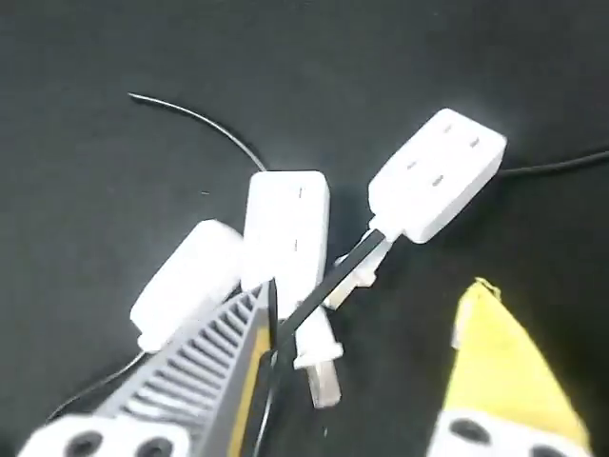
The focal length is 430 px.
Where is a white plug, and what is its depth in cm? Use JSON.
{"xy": [200, 275], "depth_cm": 16.3}
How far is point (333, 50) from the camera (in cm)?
19.8
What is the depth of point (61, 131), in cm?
21.1
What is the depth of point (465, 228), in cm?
17.8
